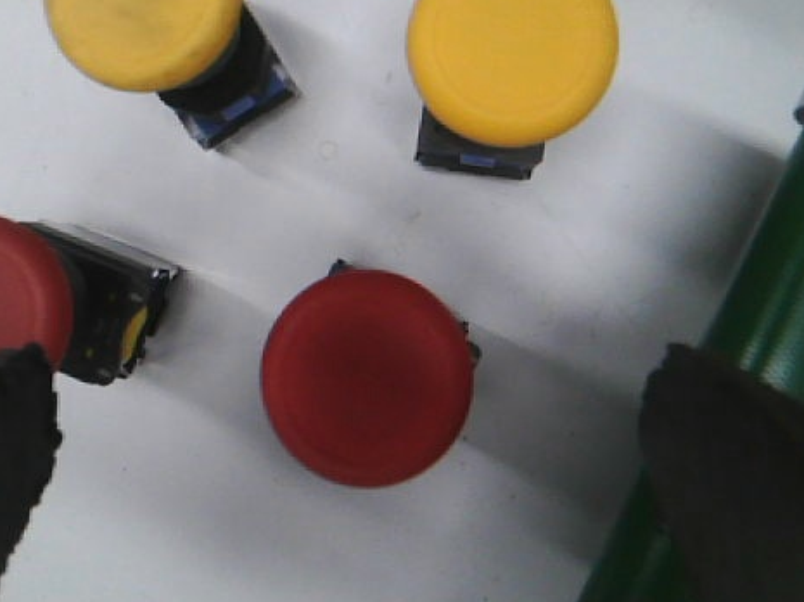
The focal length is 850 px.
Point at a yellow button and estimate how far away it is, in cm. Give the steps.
Position in the image: (512, 33)
Edge pixels: (408, 42), (616, 42)
Span in pixels = 616 - 408 = 208 px
True span ~ 3.7 cm
Distance from the camera = focal length * true span / span in pixels = 850 * 3.7 / 208 = 15.1 cm
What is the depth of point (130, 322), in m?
0.191
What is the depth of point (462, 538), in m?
0.220
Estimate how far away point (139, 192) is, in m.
0.232
